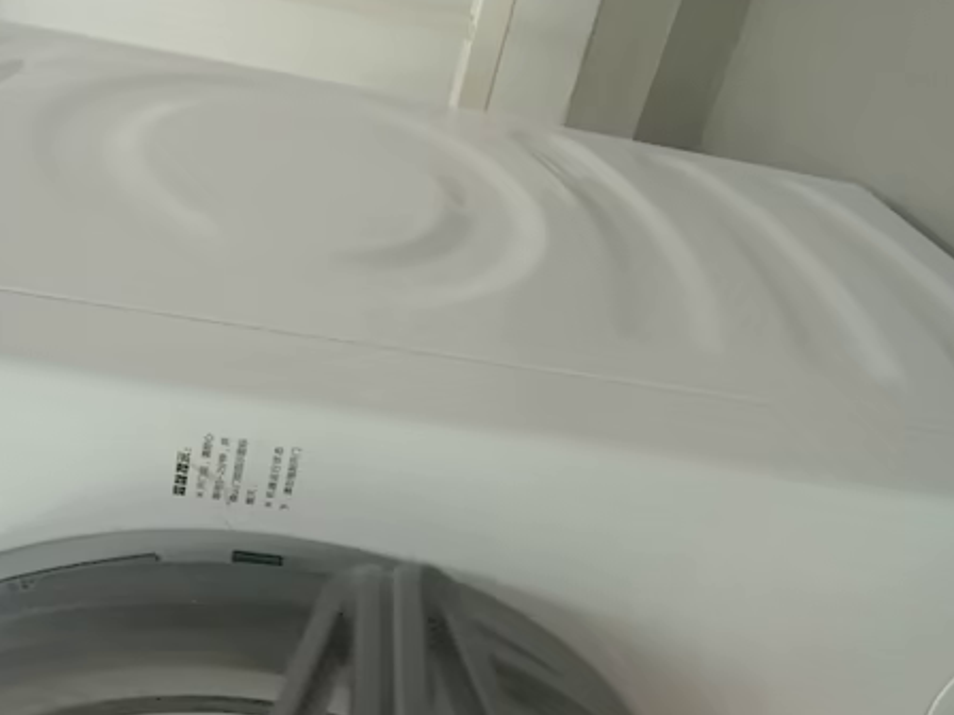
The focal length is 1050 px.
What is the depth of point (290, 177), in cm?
56.7
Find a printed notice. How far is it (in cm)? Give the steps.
Location: (233, 469)
Endpoints: (172, 463), (299, 478)
Size in pixels = sqrt((299 - 172)^2 + (478 - 463)^2) = 128 px
True size: about 4.8 cm
Depth = focal length * true size / size in pixels = 1050 * 4.8 / 128 = 39.4 cm
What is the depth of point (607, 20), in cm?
121.3
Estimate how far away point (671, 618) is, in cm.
45.1
